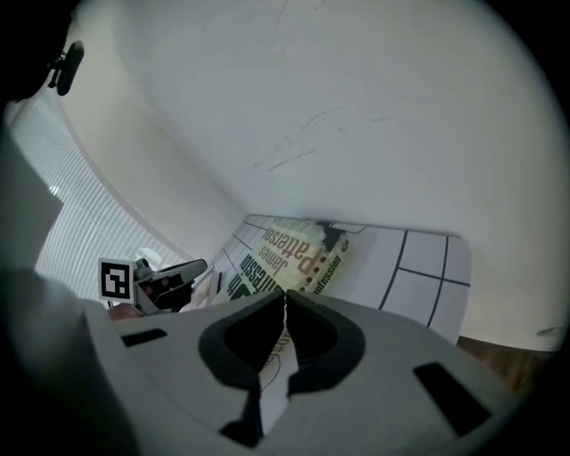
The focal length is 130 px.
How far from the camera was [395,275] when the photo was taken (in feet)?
0.412

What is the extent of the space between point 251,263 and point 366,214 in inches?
8.57

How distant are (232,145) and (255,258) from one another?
22.5 centimetres

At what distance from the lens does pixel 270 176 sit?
0.803 feet

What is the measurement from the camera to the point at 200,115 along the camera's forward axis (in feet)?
0.624

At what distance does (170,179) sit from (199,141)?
0.222 meters

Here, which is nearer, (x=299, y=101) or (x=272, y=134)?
(x=299, y=101)

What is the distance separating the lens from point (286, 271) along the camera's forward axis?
0.191 meters

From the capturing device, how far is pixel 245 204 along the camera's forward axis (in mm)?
475

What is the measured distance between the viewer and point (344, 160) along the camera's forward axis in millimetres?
134

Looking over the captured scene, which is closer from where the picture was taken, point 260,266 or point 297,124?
point 297,124

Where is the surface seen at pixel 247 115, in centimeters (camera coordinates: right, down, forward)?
(-5.3, -15.2, 15.0)

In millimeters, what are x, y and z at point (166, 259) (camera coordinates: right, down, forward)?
(-441, 124, 392)

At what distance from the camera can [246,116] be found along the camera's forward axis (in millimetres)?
152

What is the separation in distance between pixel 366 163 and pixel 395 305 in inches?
6.12

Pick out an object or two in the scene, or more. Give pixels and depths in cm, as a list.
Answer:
- paperback (287,253): 21.1 cm

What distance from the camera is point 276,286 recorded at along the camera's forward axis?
0.186 metres

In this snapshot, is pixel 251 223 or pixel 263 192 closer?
pixel 263 192
